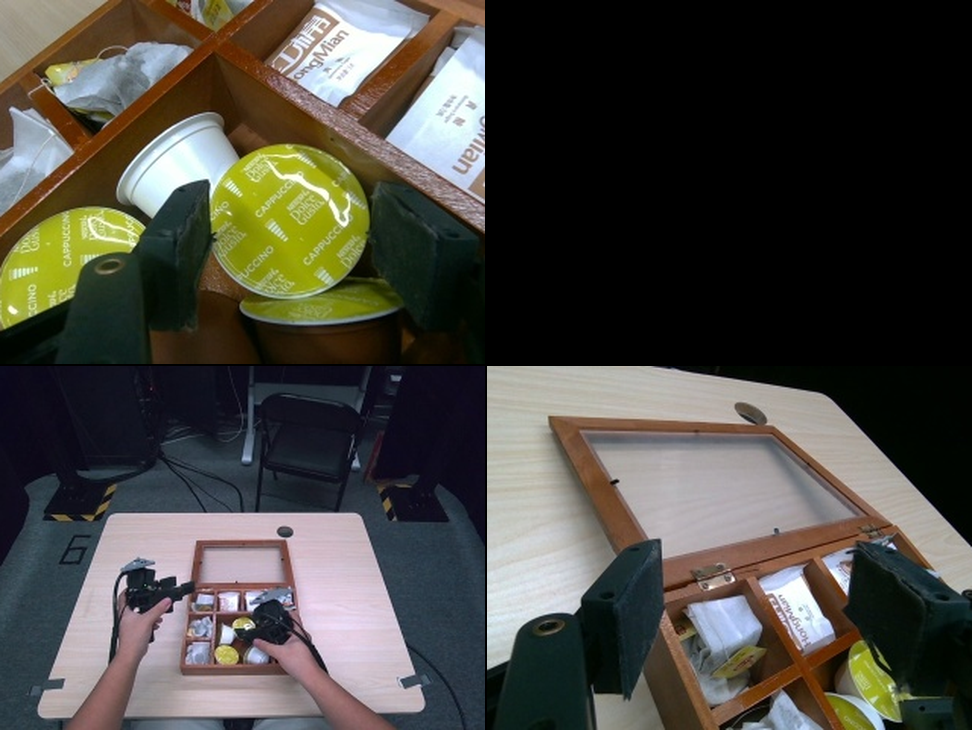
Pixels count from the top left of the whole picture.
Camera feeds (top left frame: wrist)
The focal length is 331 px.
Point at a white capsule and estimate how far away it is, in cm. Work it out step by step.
Pixel: (176, 162)
Endpoints: (115, 191), (228, 144)
Span in pixels = sqrt((228 - 115)**2 + (191 - 144)**2) = 122 px
Real span ~ 4.5 cm
Distance = focal length * real span / span in pixels = 331 * 4.5 / 122 = 12.2 cm
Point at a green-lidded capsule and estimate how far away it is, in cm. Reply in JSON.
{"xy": [291, 205], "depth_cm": 11.0}
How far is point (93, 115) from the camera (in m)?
0.141
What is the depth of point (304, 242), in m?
0.105
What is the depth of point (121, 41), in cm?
16.5
